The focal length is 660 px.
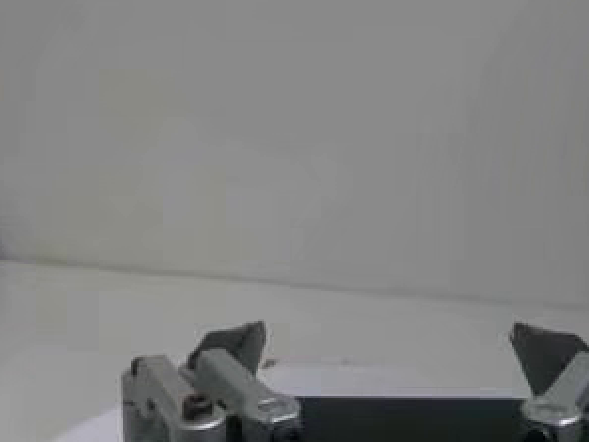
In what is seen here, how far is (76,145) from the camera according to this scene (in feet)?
2.033

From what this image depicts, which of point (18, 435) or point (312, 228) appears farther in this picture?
point (312, 228)

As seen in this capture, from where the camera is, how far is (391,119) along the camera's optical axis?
0.558m

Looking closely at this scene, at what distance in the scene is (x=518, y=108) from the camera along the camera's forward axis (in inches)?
21.04

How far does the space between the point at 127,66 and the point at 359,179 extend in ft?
0.752

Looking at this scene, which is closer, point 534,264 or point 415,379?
point 415,379

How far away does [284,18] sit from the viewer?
1.823 feet

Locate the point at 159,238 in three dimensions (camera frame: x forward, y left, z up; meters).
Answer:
(0.626, 0.123, -0.016)

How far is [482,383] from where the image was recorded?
0.442 metres

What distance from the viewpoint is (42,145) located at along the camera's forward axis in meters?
0.626

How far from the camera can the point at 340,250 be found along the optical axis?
1.956ft

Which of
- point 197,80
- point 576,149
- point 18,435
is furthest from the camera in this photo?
point 197,80

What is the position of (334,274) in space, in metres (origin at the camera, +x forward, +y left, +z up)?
(0.603, -0.038, -0.048)

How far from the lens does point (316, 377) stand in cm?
39.9

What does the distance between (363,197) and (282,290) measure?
4.38 inches

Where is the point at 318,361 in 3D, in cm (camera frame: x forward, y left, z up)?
(46.7, -1.8, -9.8)

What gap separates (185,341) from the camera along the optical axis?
0.496 metres

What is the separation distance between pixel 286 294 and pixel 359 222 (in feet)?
0.299

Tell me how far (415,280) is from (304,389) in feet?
0.761

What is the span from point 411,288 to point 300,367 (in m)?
0.185

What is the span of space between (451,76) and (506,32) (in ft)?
0.188

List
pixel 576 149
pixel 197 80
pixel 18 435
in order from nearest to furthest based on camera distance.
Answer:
1. pixel 18 435
2. pixel 576 149
3. pixel 197 80

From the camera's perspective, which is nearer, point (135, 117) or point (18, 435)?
point (18, 435)
